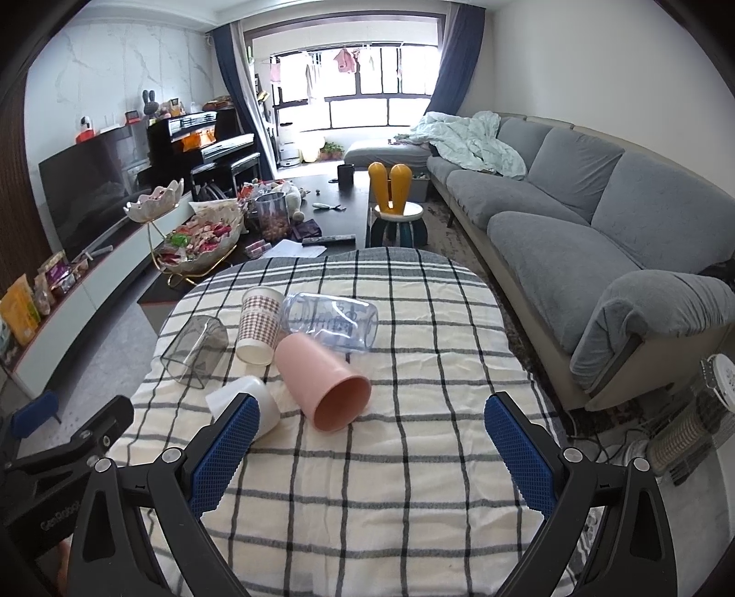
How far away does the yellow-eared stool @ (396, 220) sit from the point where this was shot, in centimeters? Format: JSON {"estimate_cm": 137.1}
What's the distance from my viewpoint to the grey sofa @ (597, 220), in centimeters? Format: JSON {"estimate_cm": 97.0}
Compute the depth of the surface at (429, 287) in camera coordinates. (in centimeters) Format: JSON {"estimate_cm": 47.7}
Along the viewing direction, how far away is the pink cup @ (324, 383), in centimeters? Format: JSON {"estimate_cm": 25.7}
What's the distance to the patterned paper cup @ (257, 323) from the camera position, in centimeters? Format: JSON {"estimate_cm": 34.4}
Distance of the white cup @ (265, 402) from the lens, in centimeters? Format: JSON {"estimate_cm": 26.2}
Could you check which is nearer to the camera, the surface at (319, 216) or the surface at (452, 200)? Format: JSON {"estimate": "surface at (319, 216)"}
